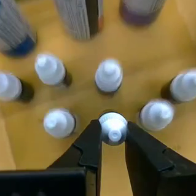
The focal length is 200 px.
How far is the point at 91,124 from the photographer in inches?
3.90

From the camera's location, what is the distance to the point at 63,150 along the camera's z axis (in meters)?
0.15

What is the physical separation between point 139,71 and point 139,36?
30 millimetres

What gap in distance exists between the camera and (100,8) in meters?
0.13

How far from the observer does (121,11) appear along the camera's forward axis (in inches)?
6.23

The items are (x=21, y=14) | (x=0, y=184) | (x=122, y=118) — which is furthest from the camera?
(x=21, y=14)

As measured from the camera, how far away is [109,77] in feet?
0.38

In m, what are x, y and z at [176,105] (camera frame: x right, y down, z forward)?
(0.062, 0.006, 0.156)

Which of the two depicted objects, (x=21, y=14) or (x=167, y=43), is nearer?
(x=21, y=14)

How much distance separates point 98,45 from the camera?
16.5 cm

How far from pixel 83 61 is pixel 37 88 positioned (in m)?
0.04

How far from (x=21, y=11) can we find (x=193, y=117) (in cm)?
14.9

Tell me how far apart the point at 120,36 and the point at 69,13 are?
54mm

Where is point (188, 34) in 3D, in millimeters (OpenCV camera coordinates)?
(75, -53, 163)

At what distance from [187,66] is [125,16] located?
0.211 ft

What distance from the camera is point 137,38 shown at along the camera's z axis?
6.47 inches

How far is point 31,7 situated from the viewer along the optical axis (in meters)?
0.17

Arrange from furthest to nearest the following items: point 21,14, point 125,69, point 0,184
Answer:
point 125,69 > point 21,14 > point 0,184

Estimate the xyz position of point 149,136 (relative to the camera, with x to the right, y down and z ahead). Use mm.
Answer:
(22, 17, 86)

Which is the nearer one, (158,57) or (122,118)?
(122,118)

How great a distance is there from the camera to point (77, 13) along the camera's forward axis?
0.12 m

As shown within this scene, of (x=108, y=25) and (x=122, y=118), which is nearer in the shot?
(x=122, y=118)

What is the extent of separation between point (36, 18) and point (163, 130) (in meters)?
0.14
